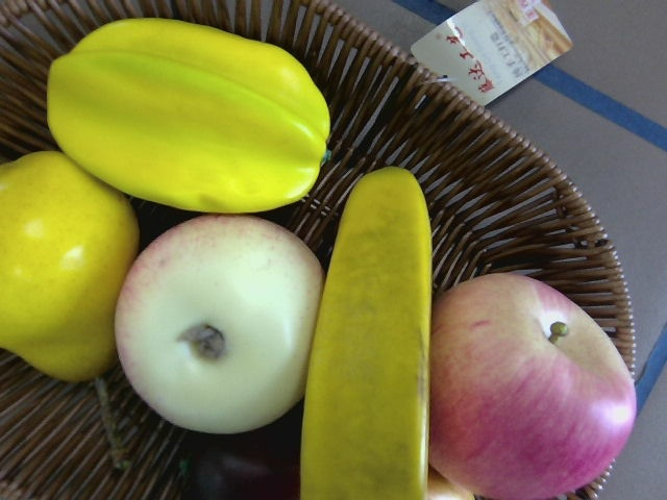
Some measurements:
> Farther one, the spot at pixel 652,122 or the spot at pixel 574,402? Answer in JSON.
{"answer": "spot at pixel 652,122"}
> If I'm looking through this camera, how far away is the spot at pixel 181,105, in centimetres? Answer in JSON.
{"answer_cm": 16.2}
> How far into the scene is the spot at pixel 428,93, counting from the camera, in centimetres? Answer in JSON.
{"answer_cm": 19.0}
